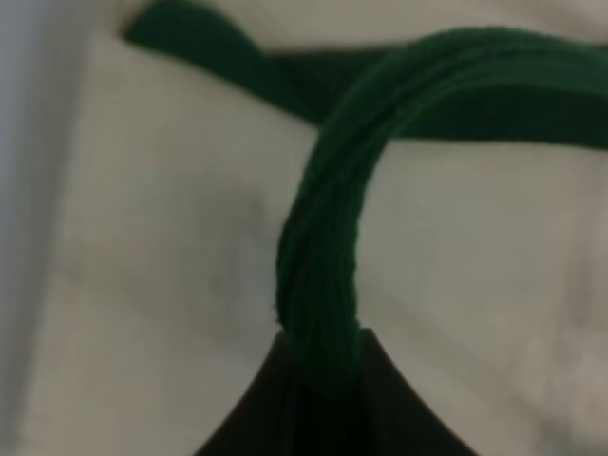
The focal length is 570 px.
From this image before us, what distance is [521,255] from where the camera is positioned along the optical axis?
1.053 ft

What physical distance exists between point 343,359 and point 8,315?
0.231 m

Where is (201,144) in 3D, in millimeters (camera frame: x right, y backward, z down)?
(-53, -283, -43)

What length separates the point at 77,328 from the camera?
0.279 m

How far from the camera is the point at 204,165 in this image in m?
0.284

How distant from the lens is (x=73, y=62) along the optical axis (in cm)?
28.1

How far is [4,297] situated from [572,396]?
0.309 metres

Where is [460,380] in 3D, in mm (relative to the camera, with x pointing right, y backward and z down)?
(83, -319, 82)

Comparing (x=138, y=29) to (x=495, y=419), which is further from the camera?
(x=495, y=419)

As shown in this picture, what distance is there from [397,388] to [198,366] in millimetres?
211

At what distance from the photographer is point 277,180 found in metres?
0.288

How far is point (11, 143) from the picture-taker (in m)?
0.278

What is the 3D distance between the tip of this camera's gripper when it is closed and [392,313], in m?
0.189

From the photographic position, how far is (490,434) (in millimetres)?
328

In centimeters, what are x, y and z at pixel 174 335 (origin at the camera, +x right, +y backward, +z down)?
(-6.7, -28.7, 5.2)

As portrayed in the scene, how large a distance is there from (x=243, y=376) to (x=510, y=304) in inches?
5.98

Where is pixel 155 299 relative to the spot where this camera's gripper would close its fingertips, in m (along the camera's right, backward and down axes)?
(-0.079, -0.161, 0.003)

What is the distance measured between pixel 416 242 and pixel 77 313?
6.88 inches

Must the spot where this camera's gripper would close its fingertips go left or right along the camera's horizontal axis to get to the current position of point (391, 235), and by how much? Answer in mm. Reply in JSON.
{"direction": "right", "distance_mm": 40}

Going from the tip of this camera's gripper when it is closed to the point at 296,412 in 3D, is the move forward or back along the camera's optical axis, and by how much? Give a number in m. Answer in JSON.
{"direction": "back", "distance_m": 0.033}

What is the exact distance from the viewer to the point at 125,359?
0.929 ft

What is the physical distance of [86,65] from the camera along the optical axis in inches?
11.06

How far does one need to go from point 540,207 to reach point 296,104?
146 mm
